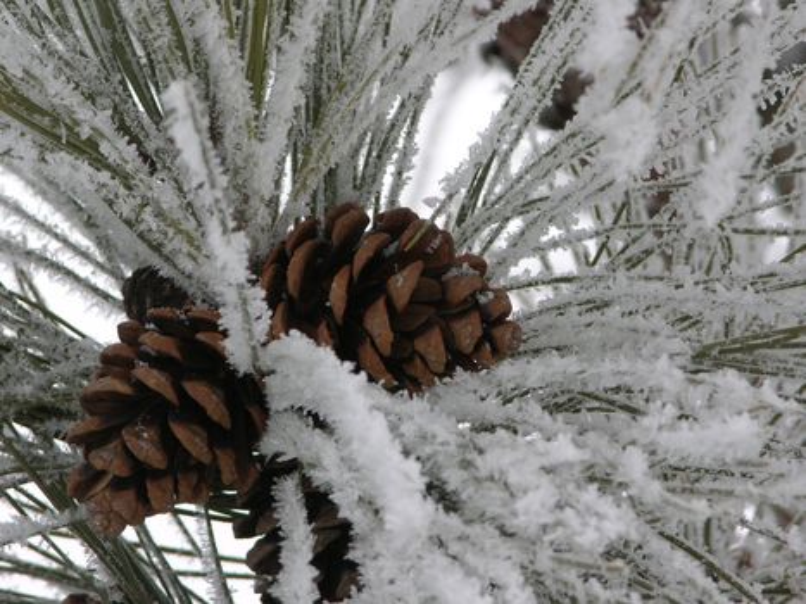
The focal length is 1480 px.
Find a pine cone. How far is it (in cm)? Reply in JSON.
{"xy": [389, 297], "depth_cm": 44.5}
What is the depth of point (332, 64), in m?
0.49
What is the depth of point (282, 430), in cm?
43.9
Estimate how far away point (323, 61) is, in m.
0.49
